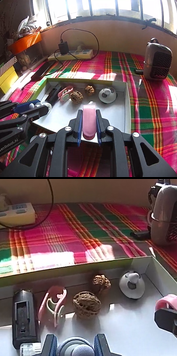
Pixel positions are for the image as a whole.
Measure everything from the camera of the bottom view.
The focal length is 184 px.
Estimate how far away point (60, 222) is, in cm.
38.2
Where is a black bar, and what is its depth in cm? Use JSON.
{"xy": [24, 318], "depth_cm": 17.8}
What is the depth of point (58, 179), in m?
0.425
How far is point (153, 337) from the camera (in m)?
0.200
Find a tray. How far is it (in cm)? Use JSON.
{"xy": [134, 329], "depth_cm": 20.6}
